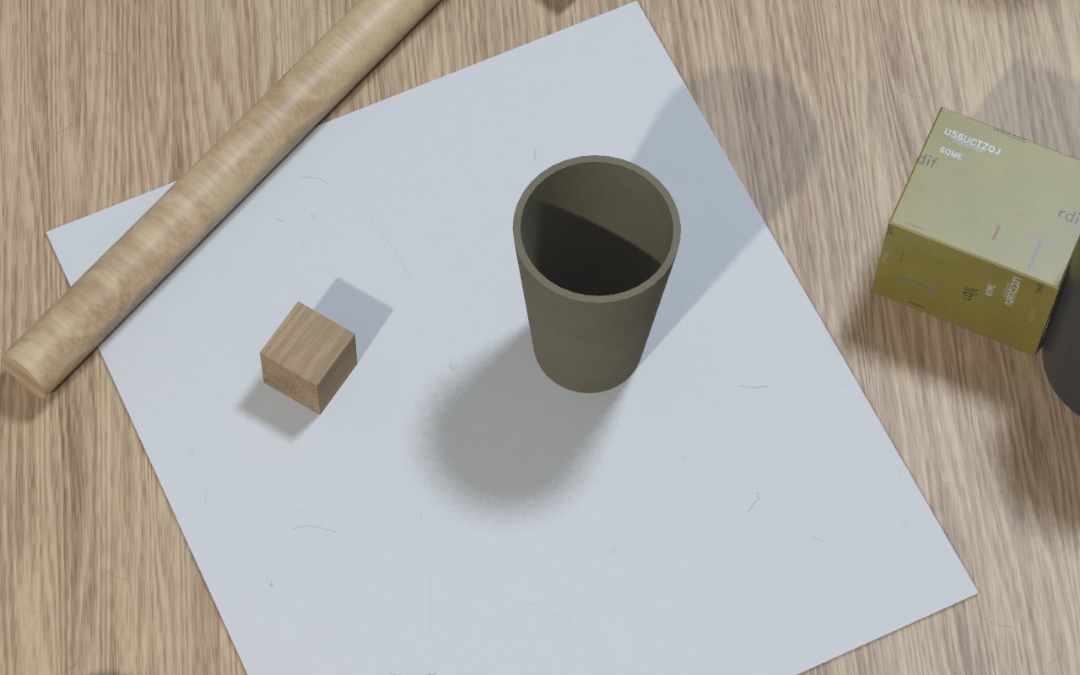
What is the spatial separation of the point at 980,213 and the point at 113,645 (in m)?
0.392

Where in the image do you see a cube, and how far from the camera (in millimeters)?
(309, 358), 1230 millimeters

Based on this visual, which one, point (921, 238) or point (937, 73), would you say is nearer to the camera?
point (921, 238)

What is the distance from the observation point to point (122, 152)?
130.7cm

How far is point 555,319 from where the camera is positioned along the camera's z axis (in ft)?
3.906

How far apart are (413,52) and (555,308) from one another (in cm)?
20.1

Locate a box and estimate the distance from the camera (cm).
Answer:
(983, 231), 122.6 cm

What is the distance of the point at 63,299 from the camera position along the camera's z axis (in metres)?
1.247

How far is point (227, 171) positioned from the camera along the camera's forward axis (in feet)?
4.184

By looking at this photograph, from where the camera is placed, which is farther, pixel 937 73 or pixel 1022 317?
pixel 937 73

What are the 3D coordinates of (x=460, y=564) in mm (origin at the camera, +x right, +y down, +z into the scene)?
(-32, 92, 1221)

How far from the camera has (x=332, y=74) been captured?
1299 mm

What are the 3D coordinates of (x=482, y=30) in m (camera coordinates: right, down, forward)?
(-0.026, -0.137, 1.339)

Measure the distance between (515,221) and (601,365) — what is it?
0.273 ft

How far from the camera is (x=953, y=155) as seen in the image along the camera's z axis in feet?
4.076

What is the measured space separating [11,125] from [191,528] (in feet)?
0.691

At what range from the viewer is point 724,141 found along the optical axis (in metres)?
1.315

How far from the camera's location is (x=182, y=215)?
1.265 meters
